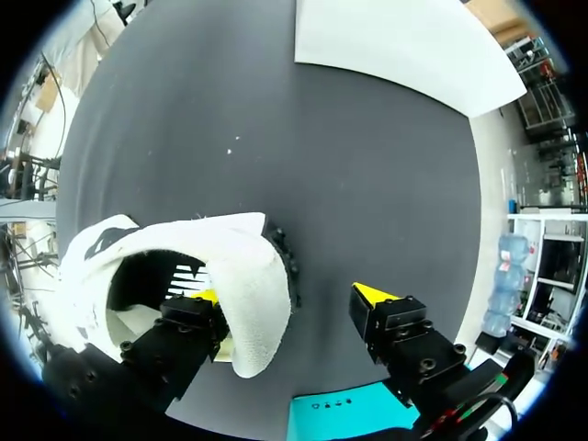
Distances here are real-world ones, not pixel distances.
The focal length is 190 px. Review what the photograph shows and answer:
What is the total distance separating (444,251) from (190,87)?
1.176 feet

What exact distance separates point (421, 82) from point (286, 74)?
0.559ft

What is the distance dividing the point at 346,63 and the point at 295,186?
0.516 ft

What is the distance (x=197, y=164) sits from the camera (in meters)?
0.16

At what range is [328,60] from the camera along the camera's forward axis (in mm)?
162

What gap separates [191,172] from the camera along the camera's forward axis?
0.16 m

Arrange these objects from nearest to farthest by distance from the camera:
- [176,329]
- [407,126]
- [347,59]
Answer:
[176,329] < [347,59] < [407,126]

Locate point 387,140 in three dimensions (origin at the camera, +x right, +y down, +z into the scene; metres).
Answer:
(0.098, -0.082, 0.181)

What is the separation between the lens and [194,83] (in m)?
0.16

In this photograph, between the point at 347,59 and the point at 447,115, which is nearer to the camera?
the point at 347,59

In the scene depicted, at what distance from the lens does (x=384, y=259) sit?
0.18 meters

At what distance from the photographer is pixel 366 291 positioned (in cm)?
9.7

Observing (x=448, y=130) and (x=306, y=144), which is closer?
(x=306, y=144)

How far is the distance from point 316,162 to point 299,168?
0.02 meters

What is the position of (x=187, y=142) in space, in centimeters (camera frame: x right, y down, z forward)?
(-10.4, -7.2, 15.9)

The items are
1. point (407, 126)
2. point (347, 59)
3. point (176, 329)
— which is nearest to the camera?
point (176, 329)

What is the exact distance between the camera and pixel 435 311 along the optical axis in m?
0.19

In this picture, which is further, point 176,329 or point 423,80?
point 423,80

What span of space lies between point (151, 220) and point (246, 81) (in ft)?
0.56

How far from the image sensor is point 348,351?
17.8 cm

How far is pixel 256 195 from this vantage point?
0.17m

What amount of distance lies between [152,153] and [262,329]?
0.19 m

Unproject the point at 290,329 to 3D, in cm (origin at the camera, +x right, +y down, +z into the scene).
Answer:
(-0.5, 11.2, 17.1)
